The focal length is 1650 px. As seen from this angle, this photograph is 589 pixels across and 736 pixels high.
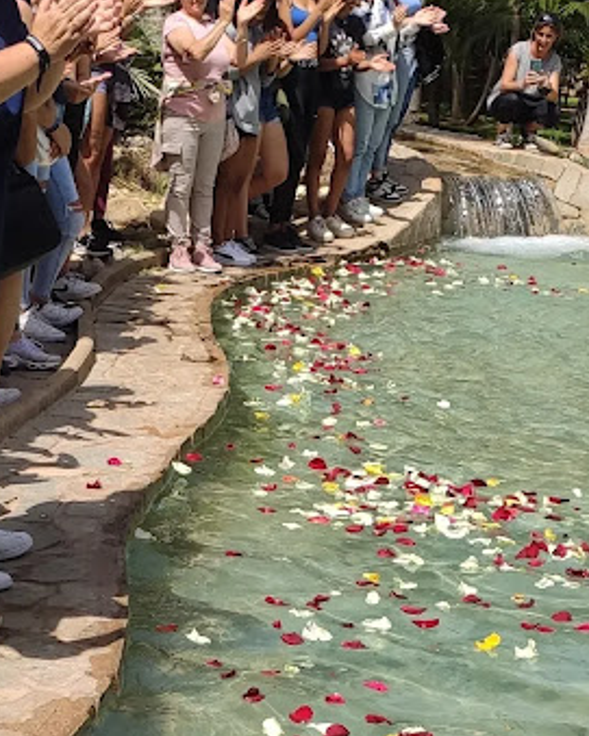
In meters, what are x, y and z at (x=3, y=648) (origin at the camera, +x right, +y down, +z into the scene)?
(-0.80, 0.77, 4.55)

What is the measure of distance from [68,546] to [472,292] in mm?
6918

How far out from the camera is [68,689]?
14.2 feet

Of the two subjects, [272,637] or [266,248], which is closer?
[272,637]

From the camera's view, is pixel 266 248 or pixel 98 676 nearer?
pixel 98 676

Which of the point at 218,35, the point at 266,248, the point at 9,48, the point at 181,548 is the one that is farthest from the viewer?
the point at 266,248

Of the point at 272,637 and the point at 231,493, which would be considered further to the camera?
the point at 231,493

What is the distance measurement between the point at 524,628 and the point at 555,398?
346cm

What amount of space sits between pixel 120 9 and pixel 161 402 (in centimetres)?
278

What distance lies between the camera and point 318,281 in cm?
1157

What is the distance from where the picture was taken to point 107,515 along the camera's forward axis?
5730mm

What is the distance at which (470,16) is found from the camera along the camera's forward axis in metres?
23.2

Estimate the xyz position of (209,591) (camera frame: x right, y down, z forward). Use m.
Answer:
(-0.29, 0.75, 5.56)

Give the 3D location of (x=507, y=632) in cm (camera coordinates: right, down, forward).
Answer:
(69, 86, 534)

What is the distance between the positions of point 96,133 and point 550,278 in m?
4.30

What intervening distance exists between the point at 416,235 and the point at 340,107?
167cm

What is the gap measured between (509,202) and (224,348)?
6.68 m

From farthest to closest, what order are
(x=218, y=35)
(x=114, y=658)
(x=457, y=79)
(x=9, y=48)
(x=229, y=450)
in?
(x=457, y=79), (x=218, y=35), (x=229, y=450), (x=114, y=658), (x=9, y=48)

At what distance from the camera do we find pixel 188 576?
18.7 ft

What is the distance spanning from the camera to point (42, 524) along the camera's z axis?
558 centimetres

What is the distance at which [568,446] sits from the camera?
773cm

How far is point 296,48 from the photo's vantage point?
11147 millimetres

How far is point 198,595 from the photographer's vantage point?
5.52m
